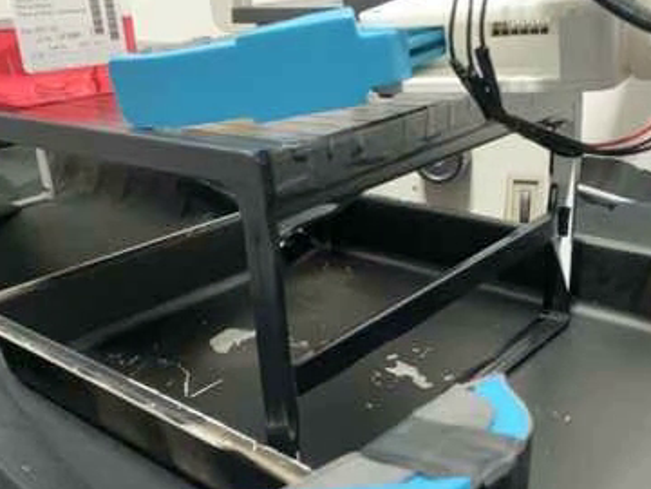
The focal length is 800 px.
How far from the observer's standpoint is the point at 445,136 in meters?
0.32

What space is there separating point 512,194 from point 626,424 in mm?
267

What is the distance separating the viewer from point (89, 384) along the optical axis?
1.189 ft

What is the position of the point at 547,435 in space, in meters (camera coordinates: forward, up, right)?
(0.352, -0.085, 0.099)

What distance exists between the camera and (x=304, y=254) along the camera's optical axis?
590mm

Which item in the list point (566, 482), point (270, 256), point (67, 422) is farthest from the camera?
point (67, 422)

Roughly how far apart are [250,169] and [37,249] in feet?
1.44

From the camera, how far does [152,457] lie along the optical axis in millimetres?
359

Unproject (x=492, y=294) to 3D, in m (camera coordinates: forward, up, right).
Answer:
(0.500, -0.031, 0.105)

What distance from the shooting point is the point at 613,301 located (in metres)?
0.45

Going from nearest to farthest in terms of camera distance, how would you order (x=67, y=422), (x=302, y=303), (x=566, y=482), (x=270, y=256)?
(x=270, y=256)
(x=566, y=482)
(x=67, y=422)
(x=302, y=303)

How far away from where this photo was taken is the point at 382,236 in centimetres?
56.9

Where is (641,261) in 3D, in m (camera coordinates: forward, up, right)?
(0.438, -0.009, 0.174)

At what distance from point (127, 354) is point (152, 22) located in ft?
2.13

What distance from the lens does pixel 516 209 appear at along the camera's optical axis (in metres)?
0.59

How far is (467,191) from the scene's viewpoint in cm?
63.1

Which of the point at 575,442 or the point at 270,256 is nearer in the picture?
the point at 270,256

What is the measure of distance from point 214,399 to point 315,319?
99 mm

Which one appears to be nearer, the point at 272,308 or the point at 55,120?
the point at 272,308

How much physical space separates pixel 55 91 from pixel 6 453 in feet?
0.51

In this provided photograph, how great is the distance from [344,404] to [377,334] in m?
0.10

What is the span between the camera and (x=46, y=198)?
77.4cm

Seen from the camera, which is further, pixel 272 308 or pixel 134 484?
pixel 134 484
